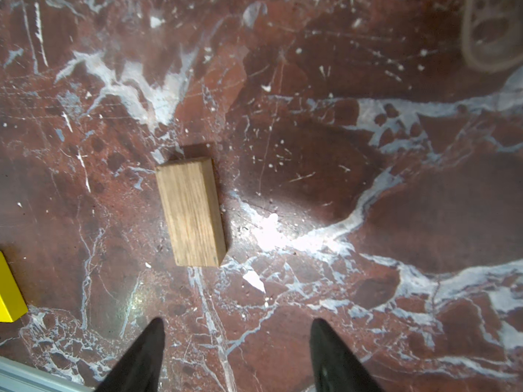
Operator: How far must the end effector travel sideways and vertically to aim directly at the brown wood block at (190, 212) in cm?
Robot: Left 2.7 centimeters / up 1.2 centimeters
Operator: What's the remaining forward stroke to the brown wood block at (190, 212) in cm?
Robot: About 5.8 centimeters
